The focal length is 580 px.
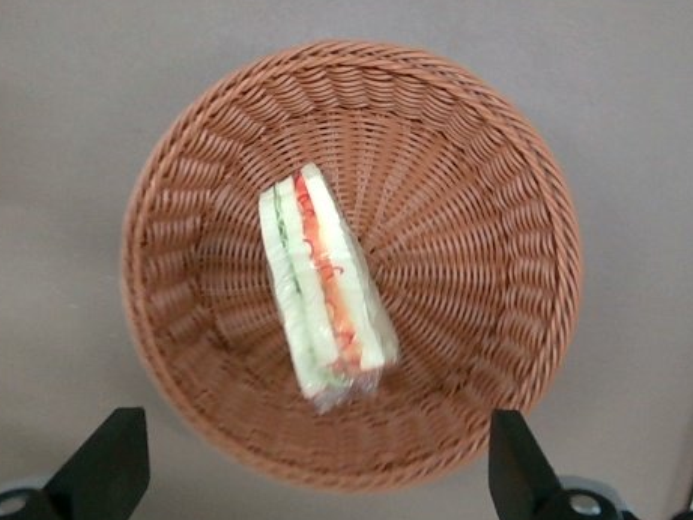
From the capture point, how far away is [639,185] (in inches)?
15.94

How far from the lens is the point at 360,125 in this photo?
391 mm

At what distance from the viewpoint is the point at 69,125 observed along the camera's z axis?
41.4 cm

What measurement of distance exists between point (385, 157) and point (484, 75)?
0.09 m

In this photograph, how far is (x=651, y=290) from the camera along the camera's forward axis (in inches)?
16.46

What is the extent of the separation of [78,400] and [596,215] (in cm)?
40.6

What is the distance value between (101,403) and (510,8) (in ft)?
1.36

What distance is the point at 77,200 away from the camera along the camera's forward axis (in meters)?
0.42

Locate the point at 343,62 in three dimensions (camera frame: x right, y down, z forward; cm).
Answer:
(-0.2, -11.8, 34.2)

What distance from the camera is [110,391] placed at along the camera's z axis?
17.65 inches

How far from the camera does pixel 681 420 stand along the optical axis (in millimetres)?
434

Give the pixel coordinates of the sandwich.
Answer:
(320, 289)

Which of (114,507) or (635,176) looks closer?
(114,507)

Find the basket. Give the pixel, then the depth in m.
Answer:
[483, 209], 0.398 m

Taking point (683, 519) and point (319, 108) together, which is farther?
point (319, 108)

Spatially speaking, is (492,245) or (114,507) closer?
(114,507)

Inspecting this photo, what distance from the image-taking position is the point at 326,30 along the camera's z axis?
1.296 feet

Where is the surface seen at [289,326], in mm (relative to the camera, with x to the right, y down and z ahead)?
(-31, 36, 321)

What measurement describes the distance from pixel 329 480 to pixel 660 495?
0.26 meters
